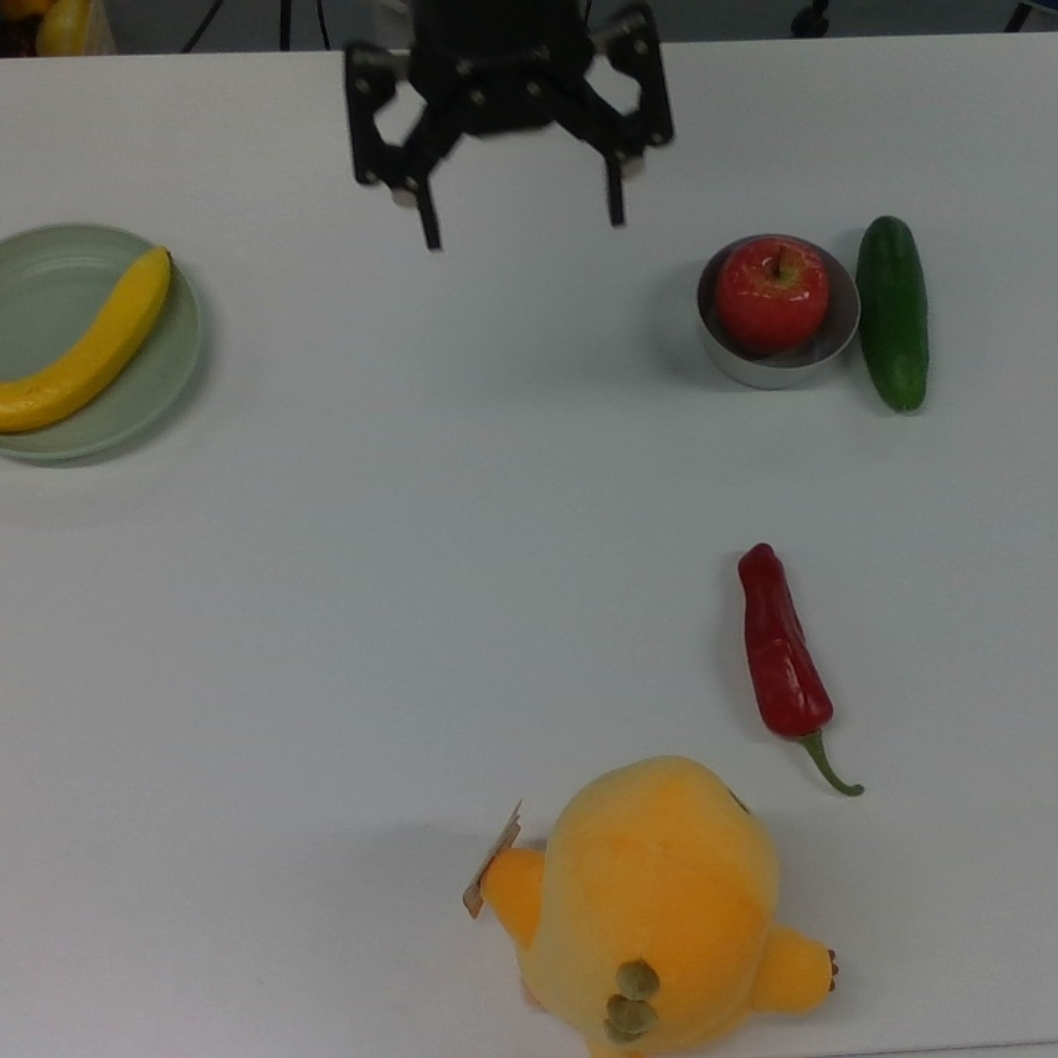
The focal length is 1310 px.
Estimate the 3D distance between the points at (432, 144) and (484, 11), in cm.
8.2
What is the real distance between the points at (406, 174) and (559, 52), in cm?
9.3
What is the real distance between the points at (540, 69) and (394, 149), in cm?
8.5
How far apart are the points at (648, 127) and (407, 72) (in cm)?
11.4
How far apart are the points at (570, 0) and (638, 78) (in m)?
0.05
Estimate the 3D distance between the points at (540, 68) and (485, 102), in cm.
2.8
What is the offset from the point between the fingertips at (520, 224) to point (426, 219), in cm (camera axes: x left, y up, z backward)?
4.6, -0.3, 2.1
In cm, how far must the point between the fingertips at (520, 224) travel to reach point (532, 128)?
6.1
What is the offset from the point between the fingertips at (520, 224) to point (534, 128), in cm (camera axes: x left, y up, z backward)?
-0.8, 3.3, 5.2
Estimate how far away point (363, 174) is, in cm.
61.7
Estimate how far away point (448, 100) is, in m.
0.59
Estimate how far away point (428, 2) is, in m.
0.54
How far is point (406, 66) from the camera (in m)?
0.58
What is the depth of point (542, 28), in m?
0.55
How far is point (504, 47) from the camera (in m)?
0.55
